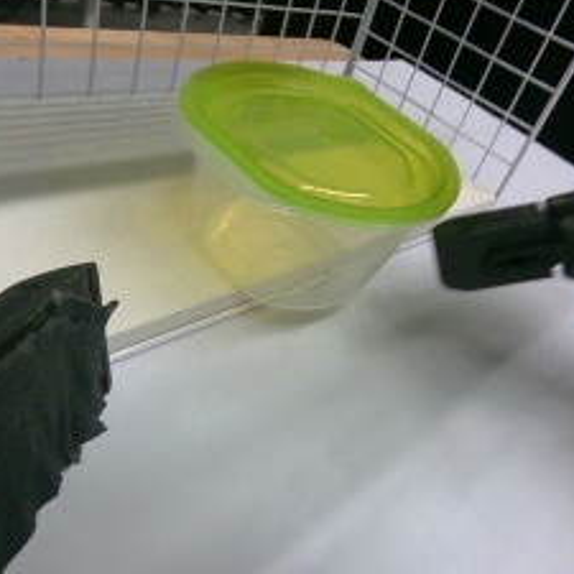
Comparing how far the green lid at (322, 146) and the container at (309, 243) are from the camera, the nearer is the container.
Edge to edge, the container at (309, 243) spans 97 mm.
